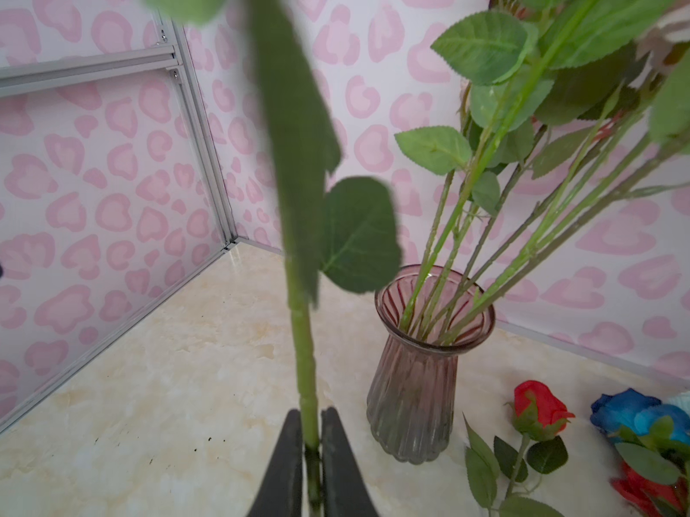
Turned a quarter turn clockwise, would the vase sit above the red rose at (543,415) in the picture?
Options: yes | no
yes
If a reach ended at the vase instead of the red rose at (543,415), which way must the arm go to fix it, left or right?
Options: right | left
right
